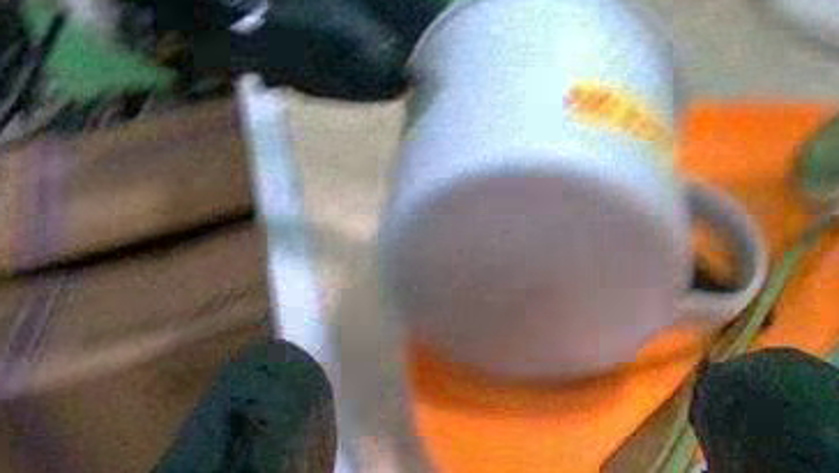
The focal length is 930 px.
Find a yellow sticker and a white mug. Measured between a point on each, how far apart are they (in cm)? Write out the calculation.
Yellow sticker: at (598, 104), depth ≈ 22.5 cm
White mug: at (540, 215), depth ≈ 21.9 cm
Difference across the image ≈ 3.1 cm
Depth difference = 22.5 - 21.9 = 0.6 cm
Straight-line distance = sqrt(difference across the image^2 + depth difference^2) = sqrt(3.1^2 + 0.6^2) = 3.2 cm
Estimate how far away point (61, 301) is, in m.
0.644
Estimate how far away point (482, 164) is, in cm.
21.3
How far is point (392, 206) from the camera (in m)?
0.230
